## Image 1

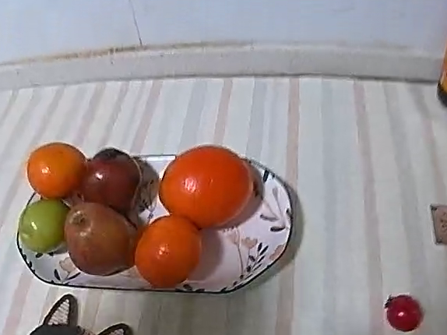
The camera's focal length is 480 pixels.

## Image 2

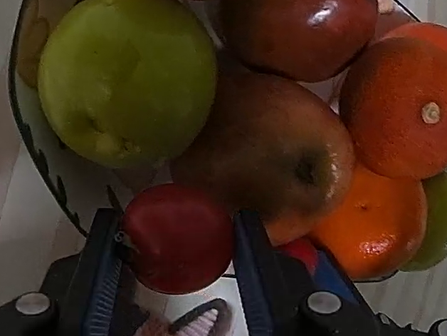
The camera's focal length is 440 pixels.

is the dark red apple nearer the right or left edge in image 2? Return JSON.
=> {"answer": "right"}
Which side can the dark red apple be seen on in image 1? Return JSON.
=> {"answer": "left"}
